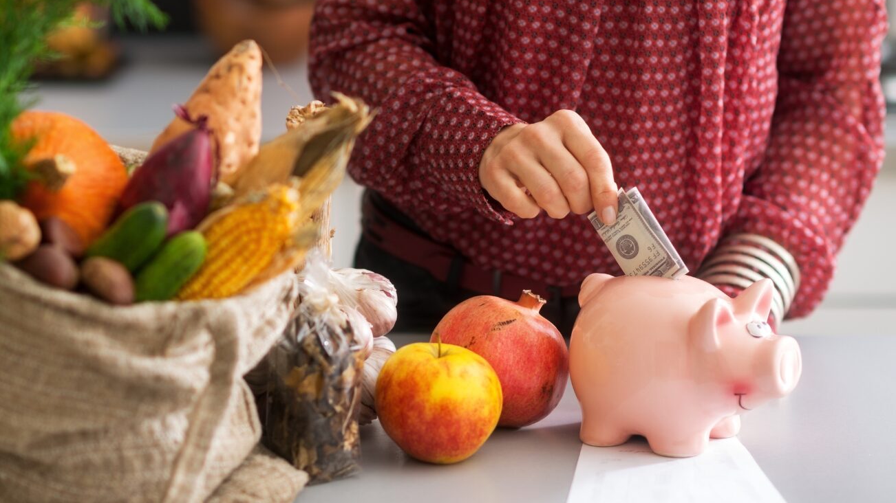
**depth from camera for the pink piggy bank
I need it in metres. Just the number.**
1.33

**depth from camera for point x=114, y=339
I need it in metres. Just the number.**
1.18

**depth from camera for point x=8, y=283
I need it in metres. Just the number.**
1.18

